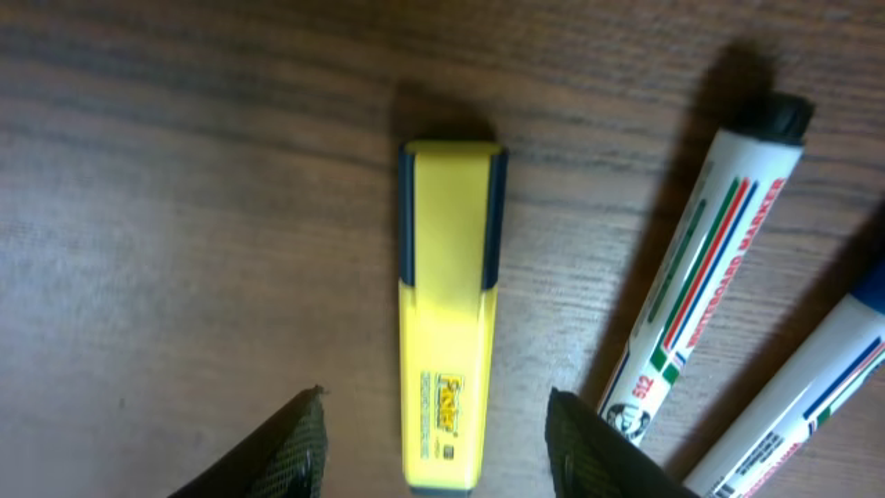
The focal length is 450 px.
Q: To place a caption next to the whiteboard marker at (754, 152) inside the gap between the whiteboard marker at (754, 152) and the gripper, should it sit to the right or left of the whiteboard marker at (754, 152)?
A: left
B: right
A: A
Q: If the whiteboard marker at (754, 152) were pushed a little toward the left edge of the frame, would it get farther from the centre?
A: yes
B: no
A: B
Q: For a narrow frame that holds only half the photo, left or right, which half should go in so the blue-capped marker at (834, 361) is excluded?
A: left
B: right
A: A
